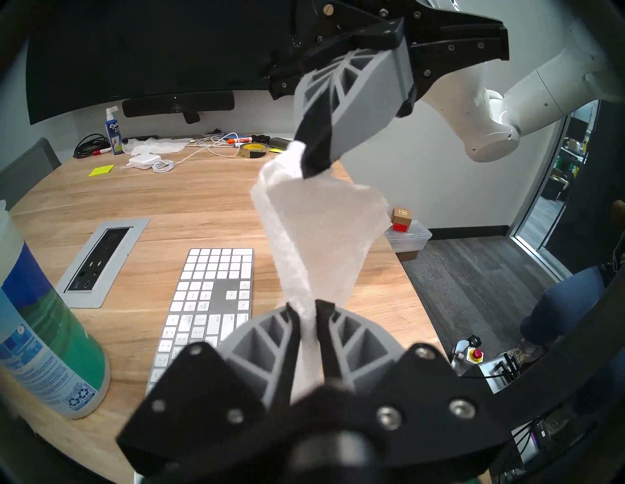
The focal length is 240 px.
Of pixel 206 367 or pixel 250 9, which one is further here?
pixel 250 9

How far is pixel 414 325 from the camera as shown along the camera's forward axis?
32.6 cm

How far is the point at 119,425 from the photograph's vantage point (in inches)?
7.51

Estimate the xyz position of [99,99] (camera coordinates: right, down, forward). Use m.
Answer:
(-0.874, -0.584, 0.777)

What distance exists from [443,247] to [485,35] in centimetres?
189.3

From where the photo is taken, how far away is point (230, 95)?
2.843 feet

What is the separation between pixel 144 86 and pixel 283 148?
2.047ft

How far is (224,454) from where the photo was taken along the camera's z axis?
0.042 metres

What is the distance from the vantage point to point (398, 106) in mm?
107

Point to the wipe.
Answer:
(321, 229)

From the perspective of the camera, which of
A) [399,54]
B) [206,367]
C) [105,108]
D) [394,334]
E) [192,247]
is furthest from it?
[105,108]

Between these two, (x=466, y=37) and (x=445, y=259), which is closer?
(x=466, y=37)

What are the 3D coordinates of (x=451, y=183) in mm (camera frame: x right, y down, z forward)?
(938, -382, 1503)

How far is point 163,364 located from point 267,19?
1.104 m

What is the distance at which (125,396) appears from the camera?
8.55 inches

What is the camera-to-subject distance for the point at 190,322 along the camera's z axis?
11.72 inches

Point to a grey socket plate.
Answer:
(98,260)

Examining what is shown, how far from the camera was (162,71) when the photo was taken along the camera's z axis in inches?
31.07

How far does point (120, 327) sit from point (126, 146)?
0.967 meters
